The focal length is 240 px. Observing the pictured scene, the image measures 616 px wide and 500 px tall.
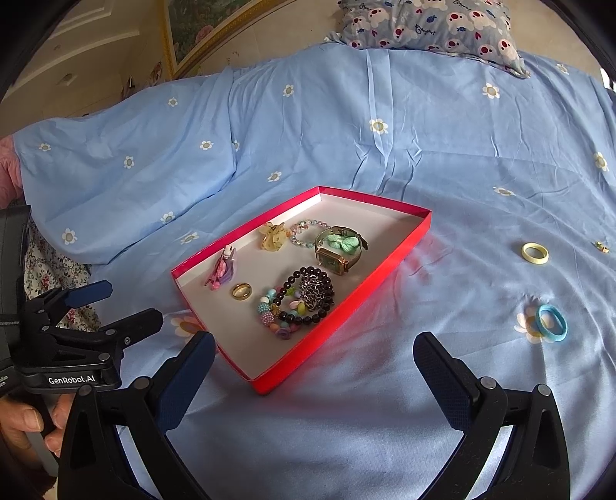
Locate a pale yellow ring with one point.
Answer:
[534,253]

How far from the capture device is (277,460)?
10.1cm

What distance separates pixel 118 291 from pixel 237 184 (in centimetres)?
50.5

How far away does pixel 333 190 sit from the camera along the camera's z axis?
1.284 ft

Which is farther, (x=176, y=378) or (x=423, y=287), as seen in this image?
(x=423, y=287)

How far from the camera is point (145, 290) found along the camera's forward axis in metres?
0.338

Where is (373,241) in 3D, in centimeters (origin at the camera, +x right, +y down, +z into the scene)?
(7.5, -2.8, 29.0)

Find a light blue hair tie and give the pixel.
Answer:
[551, 322]

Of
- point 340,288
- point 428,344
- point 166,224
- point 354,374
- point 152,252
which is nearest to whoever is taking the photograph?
point 428,344

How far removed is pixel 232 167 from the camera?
77.6 cm

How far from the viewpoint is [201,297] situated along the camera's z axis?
0.261 m

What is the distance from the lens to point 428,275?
22.1 centimetres

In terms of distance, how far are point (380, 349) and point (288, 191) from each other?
1.550ft

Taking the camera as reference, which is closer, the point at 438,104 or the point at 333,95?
the point at 438,104

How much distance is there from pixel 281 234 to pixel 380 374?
22.4 centimetres

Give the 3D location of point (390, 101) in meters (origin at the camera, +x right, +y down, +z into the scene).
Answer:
(0.192, -0.405, 0.467)

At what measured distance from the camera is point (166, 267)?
386mm

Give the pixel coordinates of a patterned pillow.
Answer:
[431,23]

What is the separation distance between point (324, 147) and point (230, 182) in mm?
377

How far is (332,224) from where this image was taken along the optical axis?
0.343 meters
